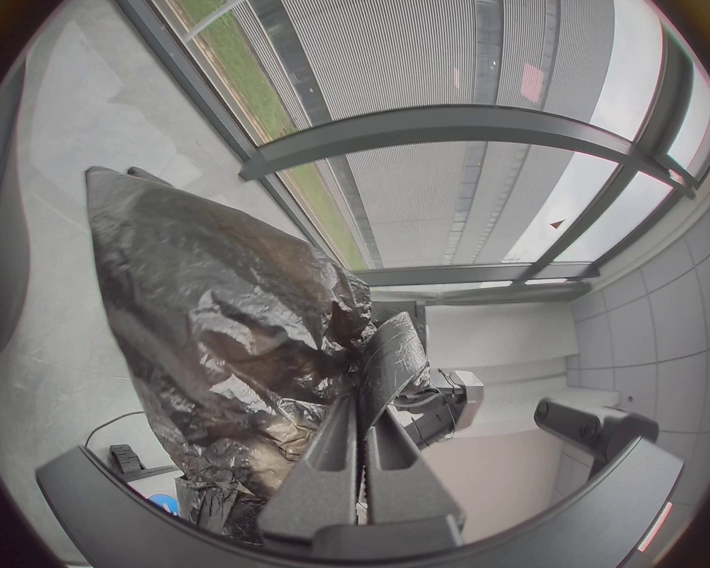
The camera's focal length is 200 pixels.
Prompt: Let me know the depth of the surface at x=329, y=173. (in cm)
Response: 94.4 centimeters.

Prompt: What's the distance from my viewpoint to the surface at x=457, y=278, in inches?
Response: 72.4 inches.

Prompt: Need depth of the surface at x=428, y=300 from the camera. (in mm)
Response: 2117 millimeters.

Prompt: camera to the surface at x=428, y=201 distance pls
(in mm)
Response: 1069 millimeters.

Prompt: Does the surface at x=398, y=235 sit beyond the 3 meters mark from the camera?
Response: No.

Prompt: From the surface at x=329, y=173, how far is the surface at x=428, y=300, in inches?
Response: 65.6 inches.

